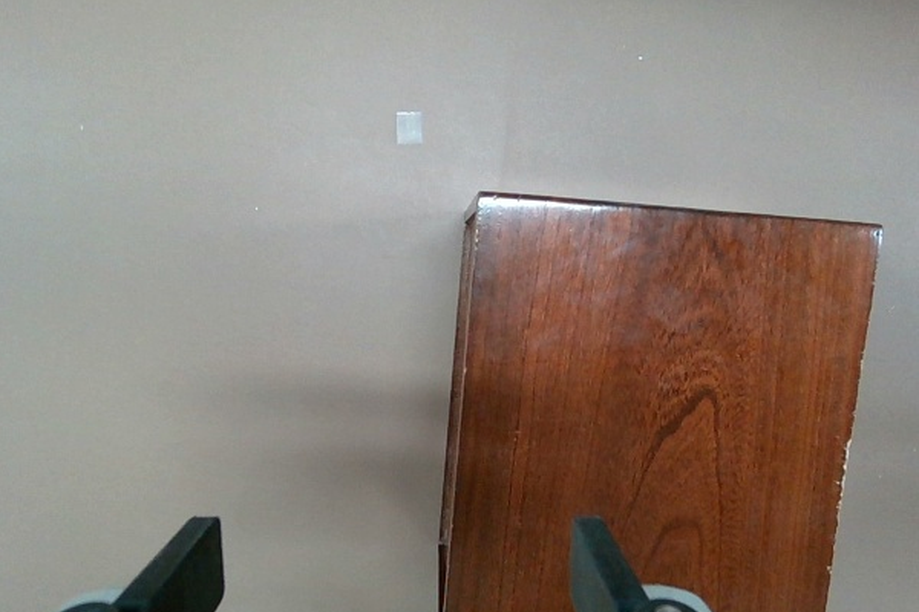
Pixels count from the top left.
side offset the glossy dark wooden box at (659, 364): 6 in to the right
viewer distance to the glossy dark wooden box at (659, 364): 15 in
